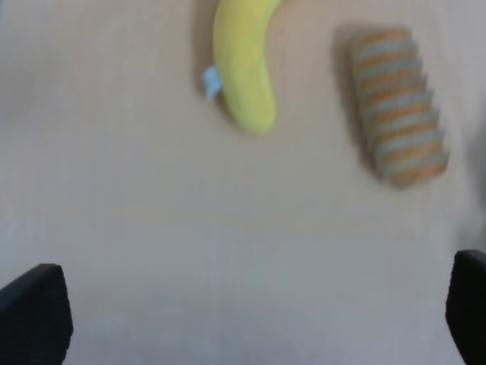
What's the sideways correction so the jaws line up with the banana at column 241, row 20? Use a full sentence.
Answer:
Measured left/right from the fingertips, the banana at column 241, row 20 sits 0.3cm to the left.
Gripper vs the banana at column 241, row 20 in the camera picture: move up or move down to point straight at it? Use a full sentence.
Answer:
In image space, the end effector points at the banana at column 241, row 20 after moving up.
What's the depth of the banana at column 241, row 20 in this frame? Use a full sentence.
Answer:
As far as I can tell, the banana at column 241, row 20 is 37.5cm from the camera.
